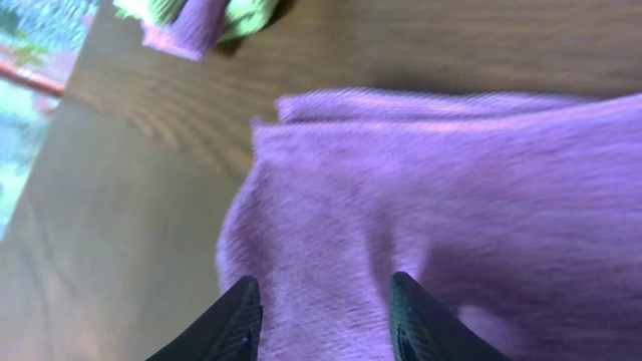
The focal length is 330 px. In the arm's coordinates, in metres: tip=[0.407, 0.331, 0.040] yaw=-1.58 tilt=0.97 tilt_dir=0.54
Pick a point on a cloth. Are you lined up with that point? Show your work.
Cloth: pixel (202, 28)
Going straight down, the gripper lands at: (378, 298)
Offset right in the picture: about -0.112 m
Offset up in the picture: about 0.177 m
Picture right, in the arm's axes = (cos(yaw), sin(yaw)) = (cos(-1.58), sin(-1.58)) = (-0.009, -1.000)
Picture up, in the arm's axes = (-sin(yaw), cos(yaw)) = (1.000, -0.009)
Move = offset right * picture right + offset up * picture up = -0.112 * (-0.009, -1.000) + 0.177 * (1.000, -0.009) = (0.178, 0.110) m
Goal = tip + move = (0.407, 0.331) + (0.178, 0.110) = (0.585, 0.441) m
Distance to move = sqrt(0.178^2 + 0.110^2) = 0.209 m
Lined up (within 0.02 m)? 0.209 >= 0.02, so no
